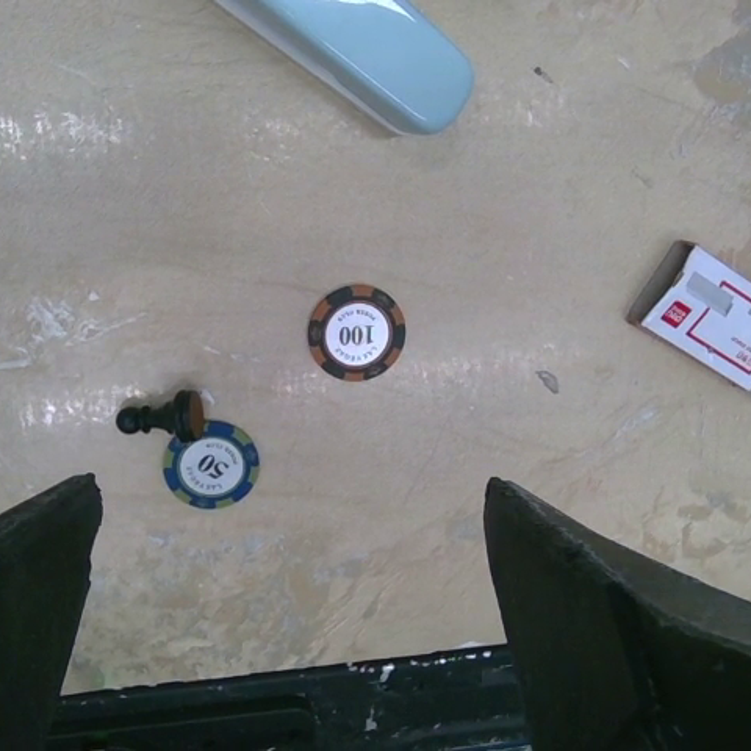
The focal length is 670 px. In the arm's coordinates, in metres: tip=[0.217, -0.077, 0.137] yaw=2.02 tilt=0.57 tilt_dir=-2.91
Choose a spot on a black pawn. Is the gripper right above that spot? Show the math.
Black pawn: at (182, 418)
Spot straight below the gripper: (260, 350)
Offset right in the picture ≈ -0.031 m
Offset up in the picture ≈ -0.022 m
Picture right, in the arm's axes = (cos(yaw), sin(yaw)) = (cos(2.02), sin(2.02)) = (-0.434, 0.901)
Picture up, in the arm's axes = (-sin(yaw), cos(yaw)) = (-0.901, -0.434)
Move = offset right · picture right + offset up · picture up = -0.031 · (-0.434, 0.901) + (-0.022) · (-0.901, -0.434) = (0.033, -0.018) m
New position = tip + move = (0.217, -0.077) + (0.033, -0.018) = (0.250, -0.095) m
Length of the move = √(0.033² + (-0.018)²) = 0.038 m
Lined up (within 0.02 m)? 0.038 ≥ 0.02, so no
